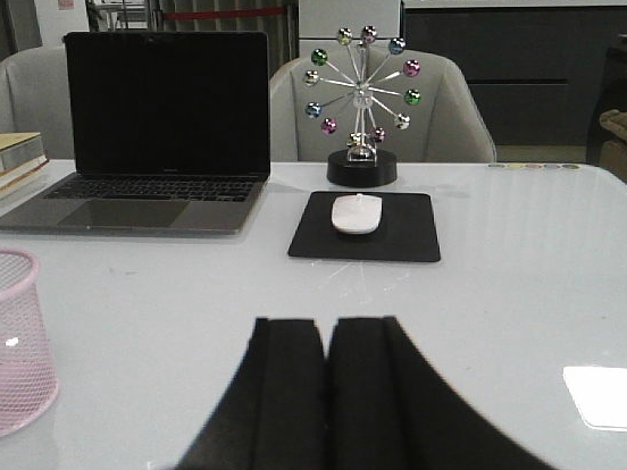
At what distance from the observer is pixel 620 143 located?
4.890ft

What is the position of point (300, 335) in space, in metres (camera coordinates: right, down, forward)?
(-0.003, 0.020, 0.111)

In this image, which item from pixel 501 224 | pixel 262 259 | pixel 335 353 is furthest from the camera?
pixel 501 224

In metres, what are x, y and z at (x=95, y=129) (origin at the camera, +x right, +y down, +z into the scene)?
(-0.326, -0.158, 0.839)

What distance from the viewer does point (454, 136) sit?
957 millimetres

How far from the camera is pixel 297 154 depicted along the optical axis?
109.4 cm

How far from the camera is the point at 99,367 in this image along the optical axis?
437 mm

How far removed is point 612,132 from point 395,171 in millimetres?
1018

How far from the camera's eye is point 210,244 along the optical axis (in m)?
0.630

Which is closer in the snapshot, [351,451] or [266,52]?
[351,451]

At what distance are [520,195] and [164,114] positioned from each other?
0.519 meters

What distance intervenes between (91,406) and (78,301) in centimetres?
15.5

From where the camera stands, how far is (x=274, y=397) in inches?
3.61

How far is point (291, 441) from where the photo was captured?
82 millimetres

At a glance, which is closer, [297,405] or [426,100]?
[297,405]

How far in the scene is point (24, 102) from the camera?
3.909 ft

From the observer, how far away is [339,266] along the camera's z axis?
0.578 meters

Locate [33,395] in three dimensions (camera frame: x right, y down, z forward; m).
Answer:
(-0.187, 0.107, 0.383)

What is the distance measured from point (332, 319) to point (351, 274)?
0.084 m

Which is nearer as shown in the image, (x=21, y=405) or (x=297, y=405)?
(x=297, y=405)

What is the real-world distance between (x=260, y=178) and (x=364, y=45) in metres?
0.236

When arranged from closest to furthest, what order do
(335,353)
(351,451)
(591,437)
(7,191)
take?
(351,451), (335,353), (591,437), (7,191)

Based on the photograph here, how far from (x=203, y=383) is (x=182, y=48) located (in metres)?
0.542
